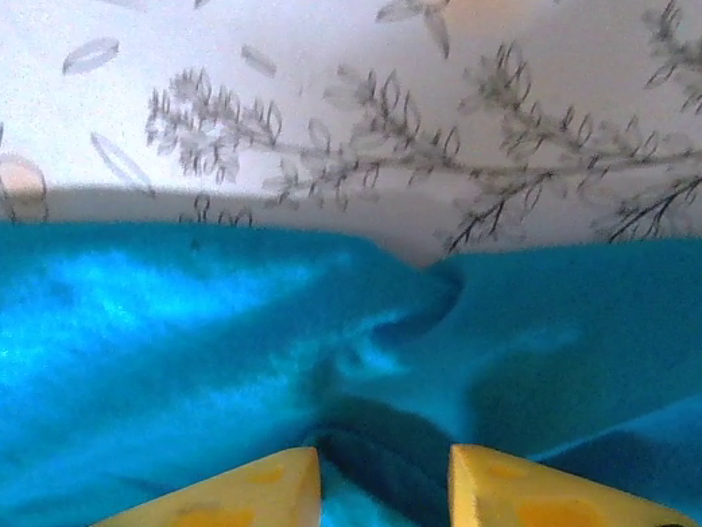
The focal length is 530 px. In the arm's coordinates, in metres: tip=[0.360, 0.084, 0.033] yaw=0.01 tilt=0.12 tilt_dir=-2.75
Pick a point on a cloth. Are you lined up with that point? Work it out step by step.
Cloth: pixel (146, 338)
Spot straight below the gripper: (388, 440)
Error right in the image ~ -0.048 m
Error up in the image ~ 0.016 m
Image right, in the arm's axes = (cos(yaw), sin(yaw)) = (cos(0.01), sin(0.01)) = (1.000, 0.010)
Image up, in the arm's axes = (-sin(yaw), cos(yaw)) = (-0.010, 1.000)
Move = error right * image right + error up * image up = -0.048 * (1.000, 0.010) + 0.016 * (-0.010, 1.000) = (-0.048, 0.016) m
New position = tip + move = (0.360, 0.084) + (-0.048, 0.016) = (0.312, 0.100) m
Length of the move = sqrt((-0.048)**2 + 0.016**2) = 0.051 m
Lined up (within 0.02 m)? 0.051 >= 0.02, so no
